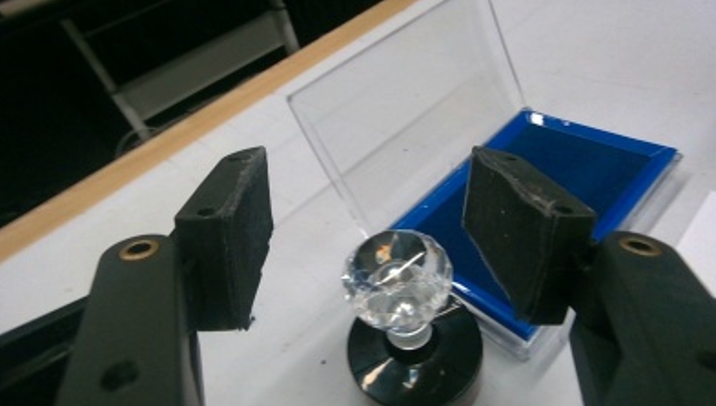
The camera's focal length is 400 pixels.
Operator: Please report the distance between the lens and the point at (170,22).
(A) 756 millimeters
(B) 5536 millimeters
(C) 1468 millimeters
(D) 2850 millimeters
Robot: C
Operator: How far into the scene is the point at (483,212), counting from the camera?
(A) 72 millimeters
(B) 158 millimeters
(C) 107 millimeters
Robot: C
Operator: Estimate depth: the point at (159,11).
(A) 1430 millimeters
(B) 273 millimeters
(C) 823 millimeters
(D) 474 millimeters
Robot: A
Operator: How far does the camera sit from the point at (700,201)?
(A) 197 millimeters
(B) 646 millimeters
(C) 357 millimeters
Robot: A
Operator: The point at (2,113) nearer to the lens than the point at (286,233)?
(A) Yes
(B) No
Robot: B
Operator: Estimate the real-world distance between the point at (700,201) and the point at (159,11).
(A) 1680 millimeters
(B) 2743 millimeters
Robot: A
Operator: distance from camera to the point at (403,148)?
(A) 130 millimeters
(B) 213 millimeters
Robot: B
